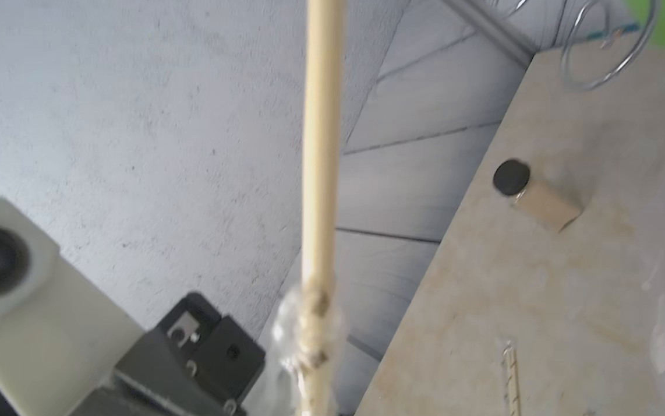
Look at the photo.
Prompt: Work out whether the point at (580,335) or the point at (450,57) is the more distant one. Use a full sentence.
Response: Comparing the point at (450,57) and the point at (580,335), the more distant object is the point at (450,57).

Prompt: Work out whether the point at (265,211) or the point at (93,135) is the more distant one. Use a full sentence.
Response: As for the point at (265,211) and the point at (93,135), the farther away is the point at (265,211).

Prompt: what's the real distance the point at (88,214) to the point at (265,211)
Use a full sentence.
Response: distance from the point at (88,214) to the point at (265,211) is roughly 10.0 in

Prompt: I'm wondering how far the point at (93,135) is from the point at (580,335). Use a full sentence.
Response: The real-world distance between the point at (580,335) and the point at (93,135) is approximately 25.4 in.

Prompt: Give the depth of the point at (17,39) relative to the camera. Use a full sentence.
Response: In camera coordinates, the point at (17,39) has a depth of 19.1 in.

